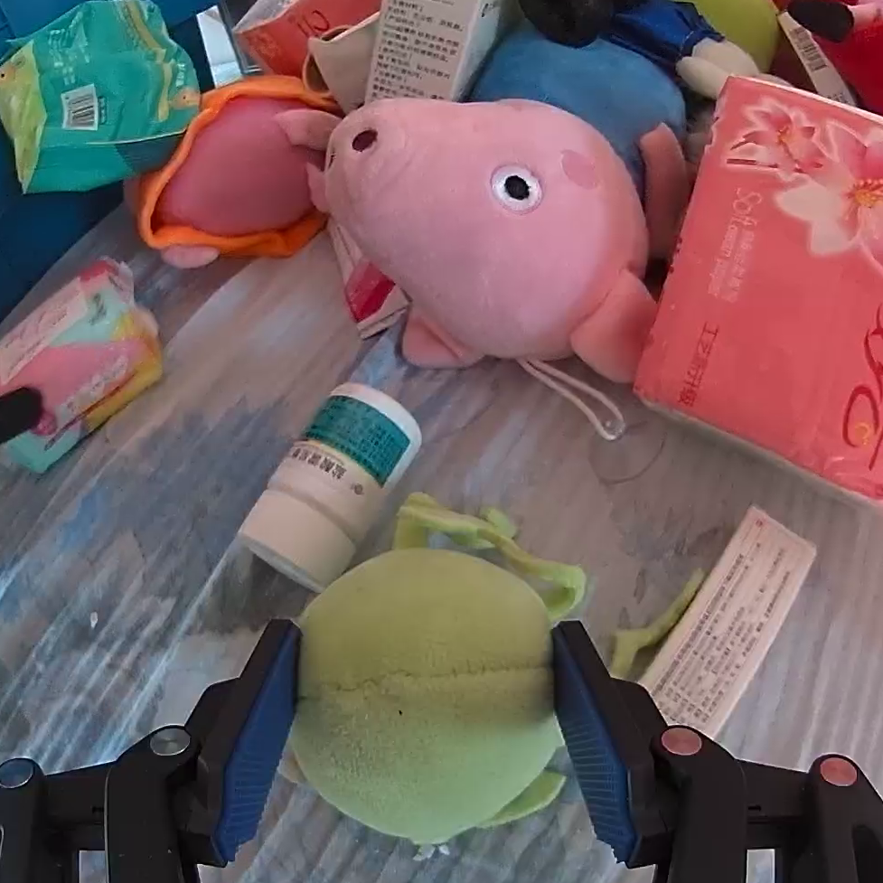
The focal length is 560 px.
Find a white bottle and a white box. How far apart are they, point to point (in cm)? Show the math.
White bottle: at (319, 503), depth ≈ 15.5 cm
White box: at (425, 63), depth ≈ 16.1 cm
Gap in the image plane ≈ 16.3 cm
Depth gap = 16.1 - 15.5 = 0.6 cm
Straight-line distance = sqrt(gap in the image plane^2 + depth gap^2) = sqrt(16.3^2 + 0.6^2) = 16.3 cm
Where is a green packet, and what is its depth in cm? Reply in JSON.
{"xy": [98, 96], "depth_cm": 18.5}
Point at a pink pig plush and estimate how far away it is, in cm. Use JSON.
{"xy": [505, 214], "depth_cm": 14.3}
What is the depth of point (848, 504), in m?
0.152
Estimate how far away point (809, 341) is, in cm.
11.7
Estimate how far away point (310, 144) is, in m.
0.228
